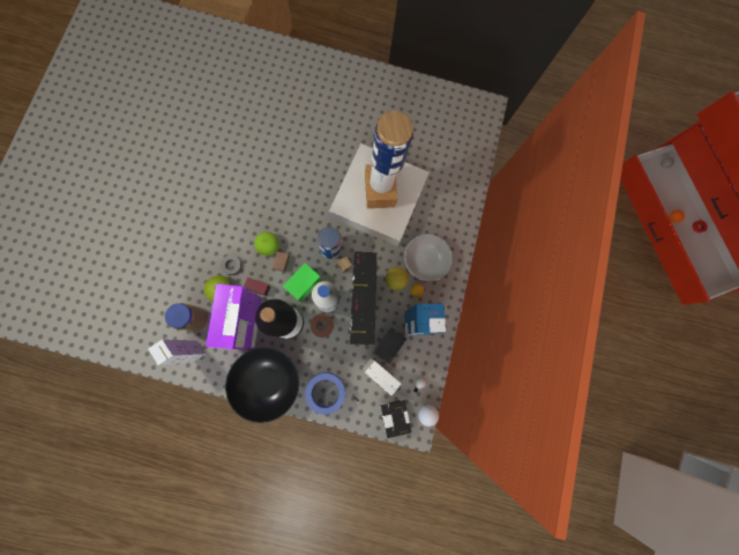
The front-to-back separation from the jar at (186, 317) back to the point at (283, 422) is eighty-four centimetres.
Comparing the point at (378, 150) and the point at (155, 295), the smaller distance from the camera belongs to the point at (378, 150).
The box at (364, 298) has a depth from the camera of eighty-six centimetres.
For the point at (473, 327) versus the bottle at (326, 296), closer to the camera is the bottle at (326, 296).
